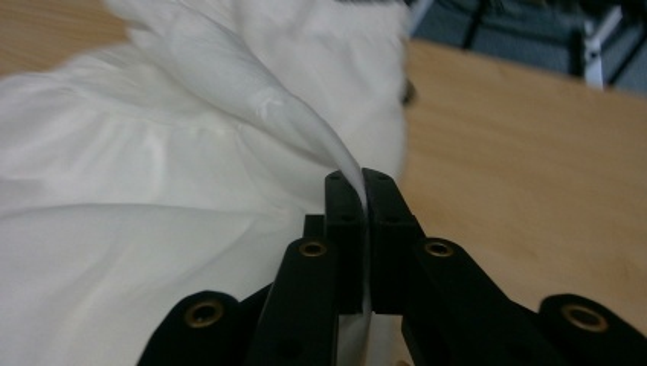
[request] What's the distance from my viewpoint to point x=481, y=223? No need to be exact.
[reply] 8 in
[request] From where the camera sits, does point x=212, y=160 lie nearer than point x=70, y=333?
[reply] No
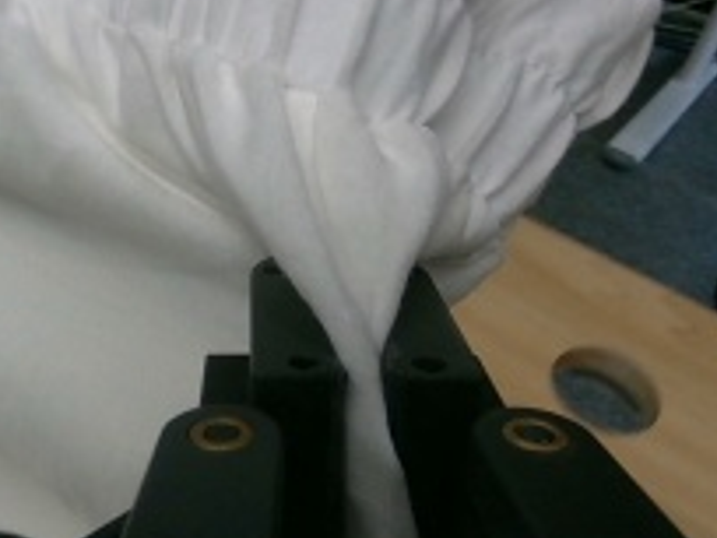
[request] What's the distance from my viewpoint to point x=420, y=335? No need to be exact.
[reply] 3 in
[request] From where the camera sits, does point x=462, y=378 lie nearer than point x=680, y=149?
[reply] Yes
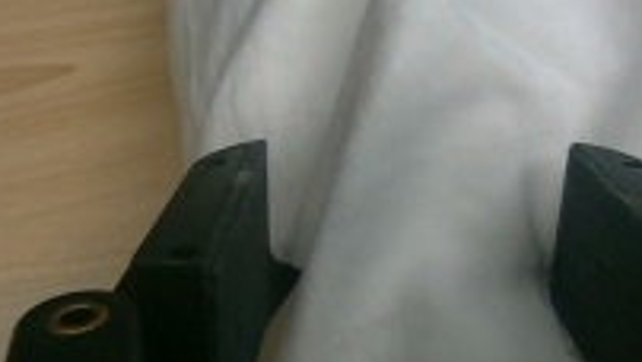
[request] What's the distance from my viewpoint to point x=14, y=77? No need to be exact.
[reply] 8 in
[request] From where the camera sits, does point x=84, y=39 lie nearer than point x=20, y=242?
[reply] No
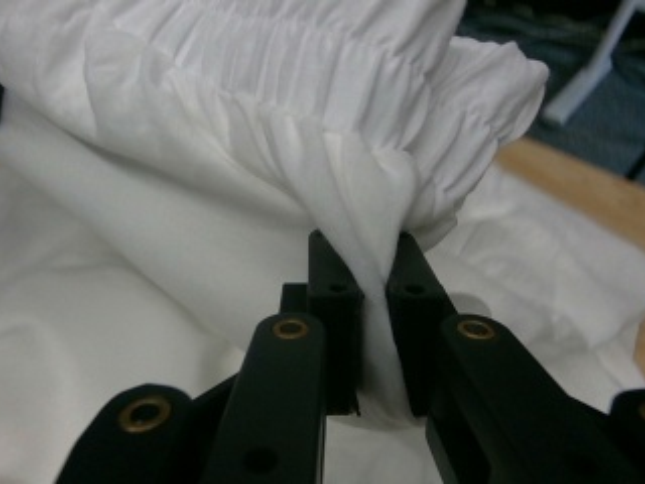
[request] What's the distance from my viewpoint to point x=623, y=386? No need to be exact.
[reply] 9 in
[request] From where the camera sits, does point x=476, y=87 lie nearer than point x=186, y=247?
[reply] Yes
